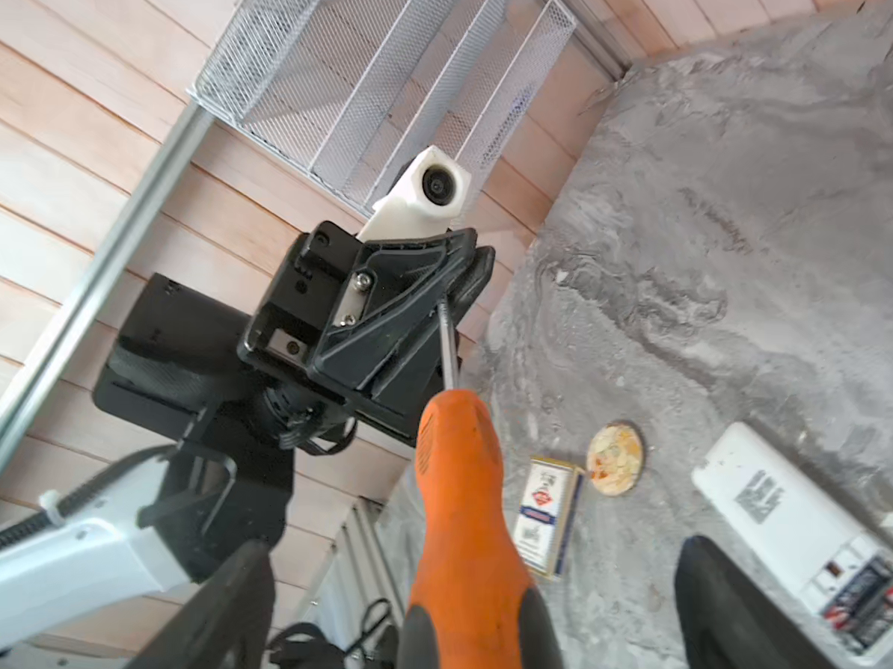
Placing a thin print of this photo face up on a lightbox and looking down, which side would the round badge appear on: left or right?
Right.
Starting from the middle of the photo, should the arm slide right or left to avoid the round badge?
Left.
